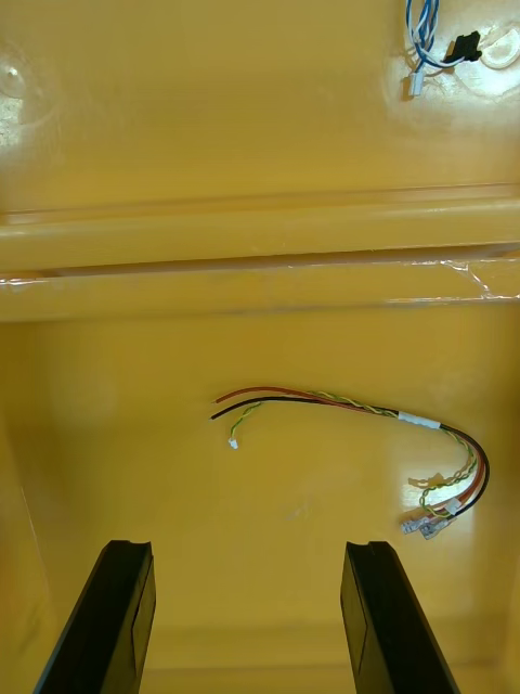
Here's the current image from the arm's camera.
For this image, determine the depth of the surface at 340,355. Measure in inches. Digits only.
8.8
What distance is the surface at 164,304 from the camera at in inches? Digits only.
5.8
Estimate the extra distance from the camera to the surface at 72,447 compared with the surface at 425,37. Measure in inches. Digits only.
2.5
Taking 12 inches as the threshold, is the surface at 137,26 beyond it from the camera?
no
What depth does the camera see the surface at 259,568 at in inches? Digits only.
10.5
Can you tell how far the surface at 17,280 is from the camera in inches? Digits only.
5.7
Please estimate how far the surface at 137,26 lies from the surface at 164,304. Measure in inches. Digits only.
4.8
